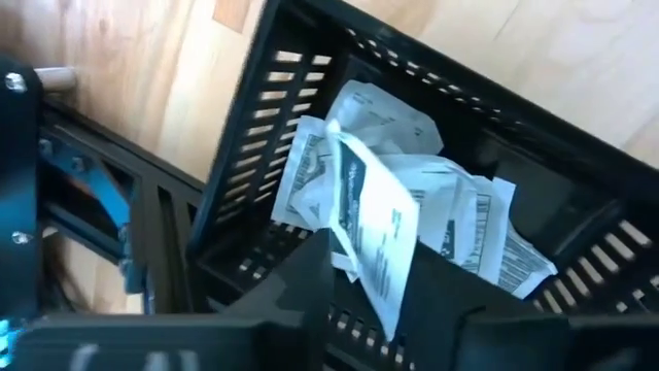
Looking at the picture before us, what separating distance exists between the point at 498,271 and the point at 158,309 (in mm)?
138

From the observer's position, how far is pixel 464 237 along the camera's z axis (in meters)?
0.14

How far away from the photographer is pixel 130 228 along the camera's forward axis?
0.474ft

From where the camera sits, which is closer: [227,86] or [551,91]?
[551,91]

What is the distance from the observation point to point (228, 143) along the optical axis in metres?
0.11

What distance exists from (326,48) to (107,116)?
0.14 m

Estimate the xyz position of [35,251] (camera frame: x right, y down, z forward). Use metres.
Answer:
(-0.195, 0.042, 0.217)

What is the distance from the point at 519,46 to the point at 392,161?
0.06 metres

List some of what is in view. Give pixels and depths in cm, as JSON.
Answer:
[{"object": "white printed packet", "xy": [376, 242], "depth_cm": 9.4}, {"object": "black basket", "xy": [257, 113], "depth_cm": 11.1}]

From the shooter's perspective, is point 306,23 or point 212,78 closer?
point 306,23

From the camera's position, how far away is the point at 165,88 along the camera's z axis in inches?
6.72

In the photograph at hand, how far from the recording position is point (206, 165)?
18.2 cm

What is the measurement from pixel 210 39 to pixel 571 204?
17.2 cm

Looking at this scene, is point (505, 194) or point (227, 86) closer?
point (505, 194)

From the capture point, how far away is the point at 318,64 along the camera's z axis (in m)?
0.12

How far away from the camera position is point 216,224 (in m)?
0.13

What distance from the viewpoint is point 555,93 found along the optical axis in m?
0.12

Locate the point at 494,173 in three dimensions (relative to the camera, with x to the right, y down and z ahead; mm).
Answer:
(68, -6, 138)
